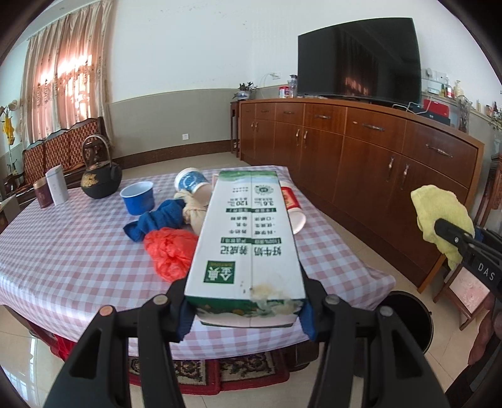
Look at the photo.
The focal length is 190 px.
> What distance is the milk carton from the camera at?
~106 mm.
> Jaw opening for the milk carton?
~52 mm.
